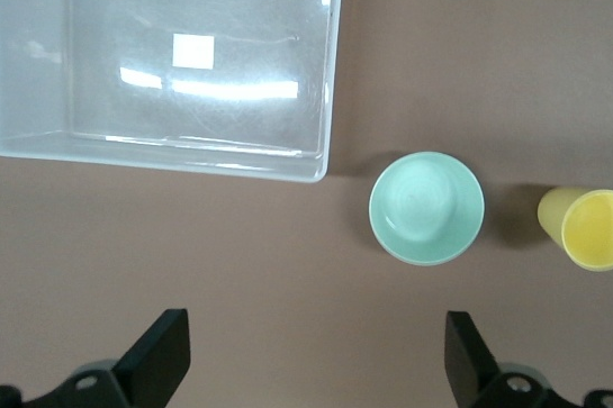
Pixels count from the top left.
distance left right from fingers to the white square label at x=191, y=48? Roughly is fine. Tell me briefly.
Answer:
From here, 6 inches to the left.
Give the horizontal offset in the image from the fingertips to the cup at x=594, y=224. Roughly is fine. Tell me briefly.
Answer:
11 inches to the right to line up with the cup at x=594, y=224.
Along the gripper's pointing direction, how far is the fingertip plane from the cup at x=594, y=224? Roughly is fine. Tell me briefly.
Answer:
I'd say 12 inches.
Up or down, in the image from the gripper's camera, to point the fingers at the white square label at x=191, y=48? Tell me briefly.
Answer:
Nudge it up.
